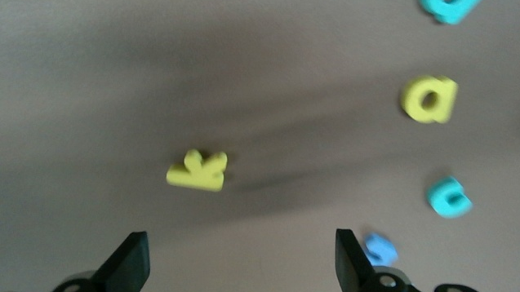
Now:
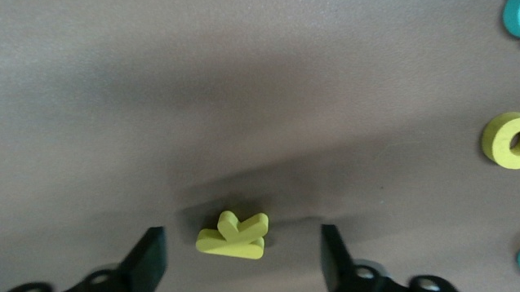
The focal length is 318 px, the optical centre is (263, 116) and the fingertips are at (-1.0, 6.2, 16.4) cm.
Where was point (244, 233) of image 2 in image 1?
[206, 168]
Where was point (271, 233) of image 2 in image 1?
[229, 168]
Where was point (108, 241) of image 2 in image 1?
[91, 175]
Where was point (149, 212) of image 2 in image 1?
[126, 149]
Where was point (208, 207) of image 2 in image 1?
[177, 146]
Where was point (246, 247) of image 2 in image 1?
[207, 180]
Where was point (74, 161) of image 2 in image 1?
[62, 104]
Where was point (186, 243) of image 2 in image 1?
[158, 176]
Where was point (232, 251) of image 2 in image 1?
[196, 184]
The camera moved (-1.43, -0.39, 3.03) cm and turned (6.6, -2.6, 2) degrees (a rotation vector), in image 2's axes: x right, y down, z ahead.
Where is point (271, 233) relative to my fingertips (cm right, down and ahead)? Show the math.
Match in image 1: (229, 168)
Lens distortion: small
Corrected for the turn = (229, 168) rotated by (-6.6, 2.6, -2) degrees = (245, 207)
Parallax in x = 245 - 271 = -26 px
Pixels from centre = 245 - 263 = -18 px
Depth = (focal length · move right - pixels from centre · move ahead) / parallax = (318 · (-1.43) - (-18) · 3.03) / (-26) = (-454.74 - (-54.54)) / (-26) = -400.2 / (-26) = 15.4 cm
Right of the camera = (x - centre x) · depth / focal length = (271 - 263) · 15.4 / 318 = 0.4 cm
Down from the camera = (y - centre y) · depth / focal length = (233 - 116) · 15.4 / 318 = 5.7 cm
From the fingertips = (right, down, depth) - fingertips = (0.4, 5.7, 15.4) - (-1.0, 6.2, 16.4) = (1.4, -0.5, -1.0) cm
Between the fingers? yes
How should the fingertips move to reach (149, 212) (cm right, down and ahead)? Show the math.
Match in image 1: (126, 149)
Lens distortion: small
Corrected for the turn = (126, 149) rotated by (-6.6, 2.6, -2) degrees = (142, 190)
Parallax in y = 190 - 212 = -22 px
Pixels from centre = 190 - 116 = 74 px
Depth = (focal length · move down - pixels from centre · move ahead) / parallax = (318 · (-0.39) - 74 · 3.03) / (-22) = (-124.02 - 224.22) / (-22) = -348.24 / (-22) = 15.8 cm
Right of the camera = (x - centre x) · depth / focal length = (149 - 263) · 15.8 / 318 = -5.7 cm
Down from the camera = (y - centre y) · depth / focal length = (212 - 116) · 15.8 / 318 = 4.8 cm
From the fingertips = (right, down, depth) - fingertips = (-5.7, 4.8, 15.8) - (-1.0, 6.2, 16.4) = (-4.7, -1.4, -0.6) cm
Between the fingers? maybe
